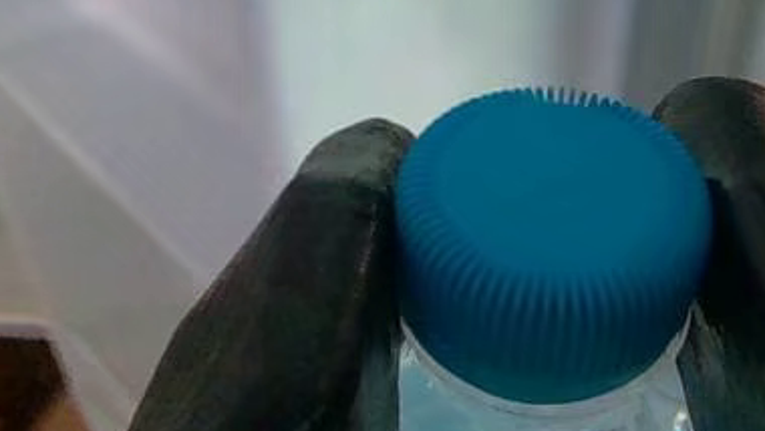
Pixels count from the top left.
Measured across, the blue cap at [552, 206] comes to 3 cm.
